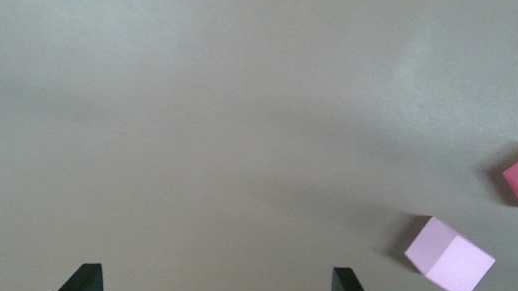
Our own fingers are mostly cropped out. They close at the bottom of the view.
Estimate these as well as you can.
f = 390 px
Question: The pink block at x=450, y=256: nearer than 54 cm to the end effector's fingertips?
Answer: Yes

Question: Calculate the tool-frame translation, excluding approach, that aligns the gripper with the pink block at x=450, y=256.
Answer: 25.3 cm to the right / 9.9 cm down

